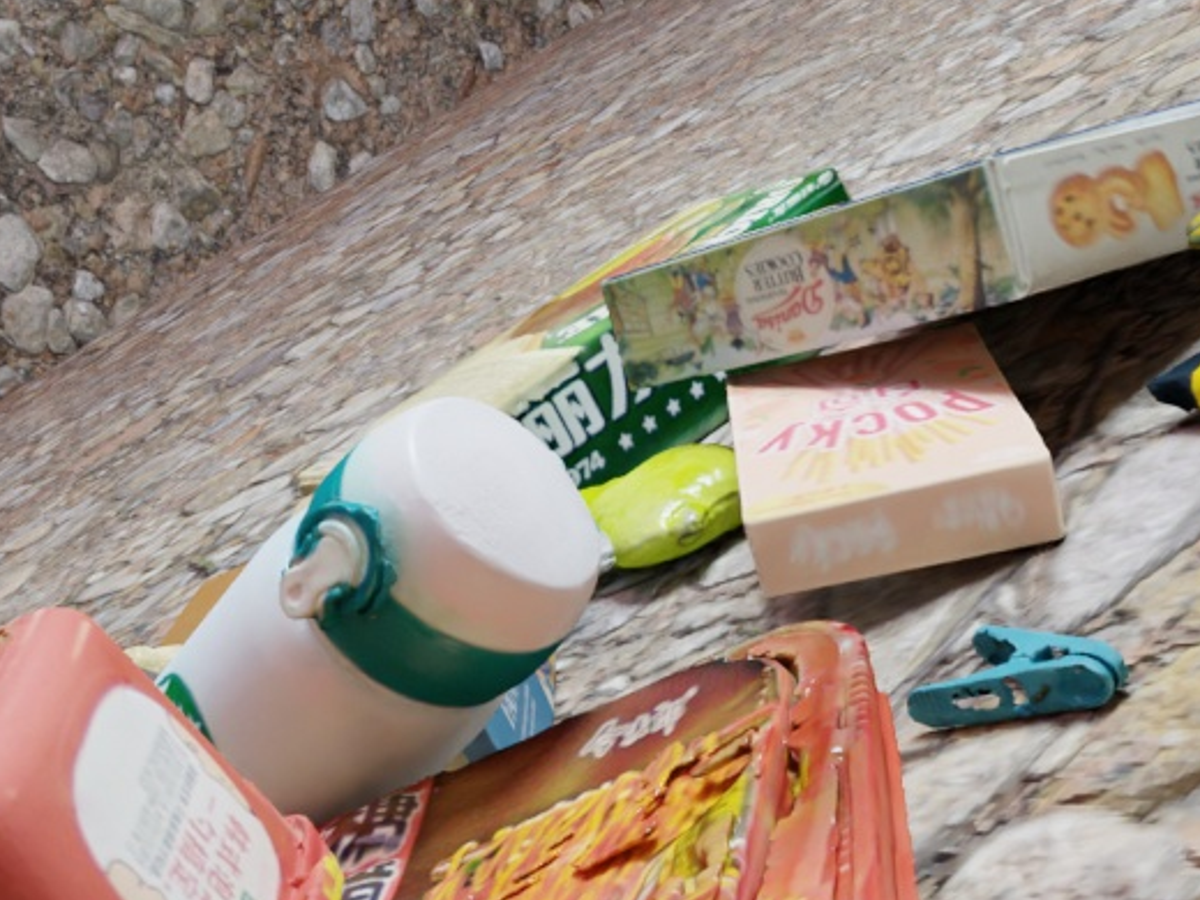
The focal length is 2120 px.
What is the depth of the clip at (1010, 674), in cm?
49.6
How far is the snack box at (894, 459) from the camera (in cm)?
64.5
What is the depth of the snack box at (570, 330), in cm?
88.1
